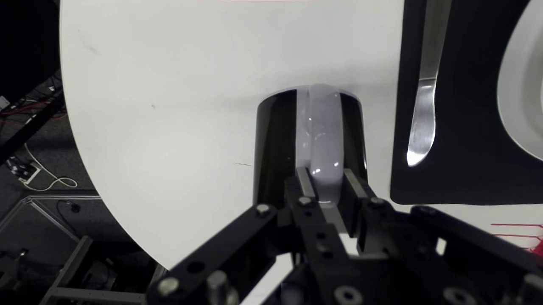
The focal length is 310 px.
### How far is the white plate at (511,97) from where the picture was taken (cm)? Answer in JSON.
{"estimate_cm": 22.2}

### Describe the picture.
A black gripper is at a glossy black object with a pale grey strip on a round white table, beside a dark mat with a metal utensil and a white dish, with cables and a metal frame on the floor.

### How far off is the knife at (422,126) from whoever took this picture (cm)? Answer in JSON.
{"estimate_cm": 27.8}

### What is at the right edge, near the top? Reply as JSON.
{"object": "white dish"}

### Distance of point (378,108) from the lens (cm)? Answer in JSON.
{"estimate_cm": 27.3}

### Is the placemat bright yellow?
No, the placemat is black.

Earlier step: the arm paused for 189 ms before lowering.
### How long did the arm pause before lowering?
The arm paused for 189 ms.

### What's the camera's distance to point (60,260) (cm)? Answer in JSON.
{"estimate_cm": 266.8}

